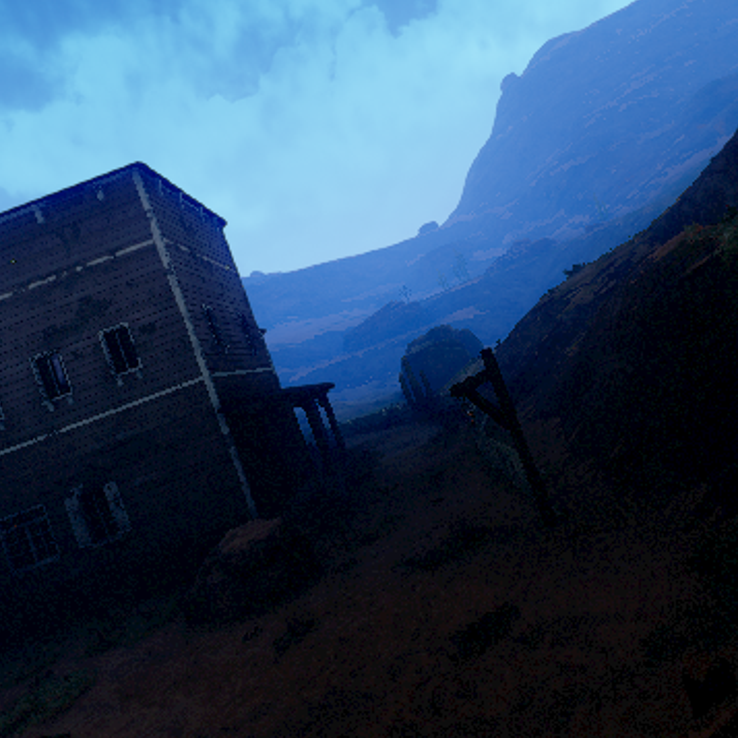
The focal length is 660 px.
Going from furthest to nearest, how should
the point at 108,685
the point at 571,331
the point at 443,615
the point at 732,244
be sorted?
the point at 571,331
the point at 108,685
the point at 732,244
the point at 443,615

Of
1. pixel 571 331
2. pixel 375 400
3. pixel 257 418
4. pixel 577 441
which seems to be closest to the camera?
pixel 577 441

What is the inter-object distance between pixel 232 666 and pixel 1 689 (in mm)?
7085

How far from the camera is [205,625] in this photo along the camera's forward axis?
44.6 ft

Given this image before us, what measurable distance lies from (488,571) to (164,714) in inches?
200

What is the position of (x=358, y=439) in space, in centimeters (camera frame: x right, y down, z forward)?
(-50, 377, 3693)

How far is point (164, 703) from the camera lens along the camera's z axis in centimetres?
1048

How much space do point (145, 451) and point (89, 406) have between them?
197 centimetres

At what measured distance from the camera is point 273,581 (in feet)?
43.8

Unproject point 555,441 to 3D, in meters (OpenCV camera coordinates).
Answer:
(4.63, 1.75, 16.39)

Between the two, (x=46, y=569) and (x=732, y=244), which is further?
(x=46, y=569)

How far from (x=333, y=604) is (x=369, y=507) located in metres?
6.90

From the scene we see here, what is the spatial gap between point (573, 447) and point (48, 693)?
11183mm

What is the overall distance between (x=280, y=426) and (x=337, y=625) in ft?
44.6

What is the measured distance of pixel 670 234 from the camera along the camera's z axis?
27999 millimetres

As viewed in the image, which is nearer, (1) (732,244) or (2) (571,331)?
(1) (732,244)

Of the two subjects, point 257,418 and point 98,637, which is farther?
point 257,418

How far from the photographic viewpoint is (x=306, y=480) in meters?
22.1

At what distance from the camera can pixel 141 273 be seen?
1816 centimetres

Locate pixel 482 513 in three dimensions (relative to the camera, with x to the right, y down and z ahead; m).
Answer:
(2.30, 2.85, 13.40)

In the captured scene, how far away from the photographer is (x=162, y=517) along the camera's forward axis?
60.0 feet

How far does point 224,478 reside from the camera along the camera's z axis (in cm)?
1814

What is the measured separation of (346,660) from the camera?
30.9 ft
